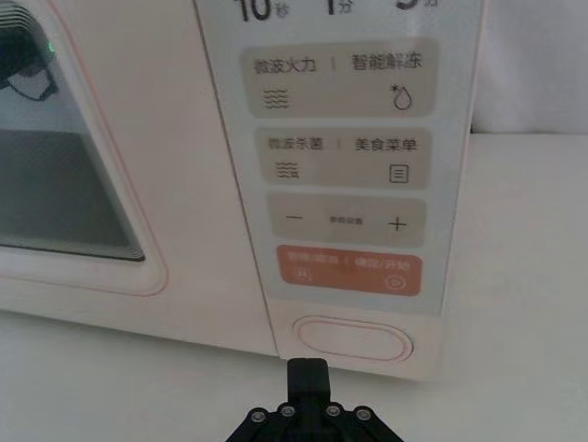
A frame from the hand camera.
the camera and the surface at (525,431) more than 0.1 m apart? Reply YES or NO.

YES

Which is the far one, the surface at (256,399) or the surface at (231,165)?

The surface at (256,399)

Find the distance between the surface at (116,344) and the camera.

0.266 m

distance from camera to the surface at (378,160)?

0.139 m

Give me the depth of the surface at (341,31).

0.117 m

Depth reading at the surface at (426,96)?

0.123 m

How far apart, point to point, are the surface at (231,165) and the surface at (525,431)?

0.187 m

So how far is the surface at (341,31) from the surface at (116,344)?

0.236 m

